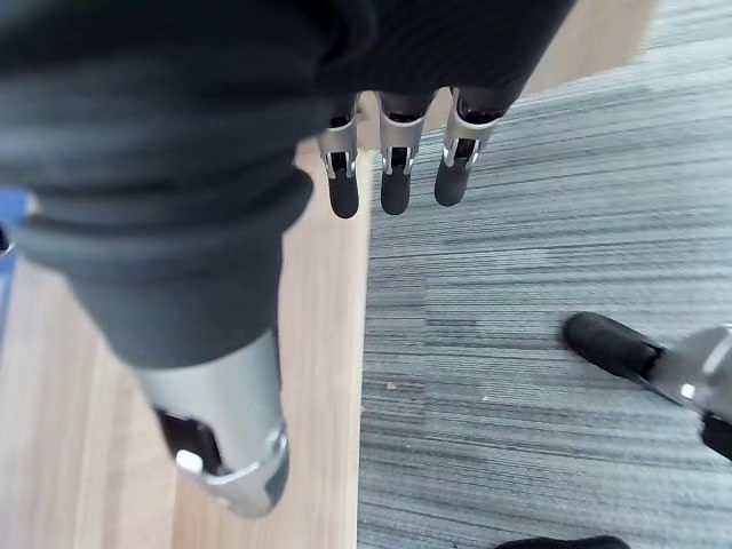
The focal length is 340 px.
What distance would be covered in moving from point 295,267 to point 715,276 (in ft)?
2.066

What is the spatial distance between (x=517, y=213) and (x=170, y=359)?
606mm

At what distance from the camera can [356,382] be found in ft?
2.032

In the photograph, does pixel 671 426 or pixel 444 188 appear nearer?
pixel 444 188

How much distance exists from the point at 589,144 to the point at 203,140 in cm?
66.7

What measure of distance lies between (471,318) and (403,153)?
1.570 ft

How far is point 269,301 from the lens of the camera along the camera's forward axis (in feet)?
0.252

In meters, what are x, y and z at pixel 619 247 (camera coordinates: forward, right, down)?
(0.513, 0.390, -0.057)

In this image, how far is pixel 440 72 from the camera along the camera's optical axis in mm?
60

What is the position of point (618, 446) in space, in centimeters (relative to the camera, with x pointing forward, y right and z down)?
(48.3, 36.7, 22.3)

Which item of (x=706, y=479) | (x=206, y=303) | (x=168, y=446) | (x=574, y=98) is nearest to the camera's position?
(x=206, y=303)

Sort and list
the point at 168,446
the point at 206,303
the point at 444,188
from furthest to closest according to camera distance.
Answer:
the point at 444,188, the point at 168,446, the point at 206,303

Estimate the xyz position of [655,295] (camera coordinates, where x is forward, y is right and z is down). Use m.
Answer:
(0.489, 0.424, 0.013)

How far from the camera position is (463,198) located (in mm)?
613

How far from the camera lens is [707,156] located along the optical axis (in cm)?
48.7

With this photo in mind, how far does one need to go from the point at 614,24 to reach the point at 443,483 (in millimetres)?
689

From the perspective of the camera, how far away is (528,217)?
567mm

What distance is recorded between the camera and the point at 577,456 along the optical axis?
0.499m

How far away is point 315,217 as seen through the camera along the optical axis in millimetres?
660

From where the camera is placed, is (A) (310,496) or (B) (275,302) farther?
(A) (310,496)

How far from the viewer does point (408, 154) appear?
0.150 m

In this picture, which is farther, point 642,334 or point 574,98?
point 574,98
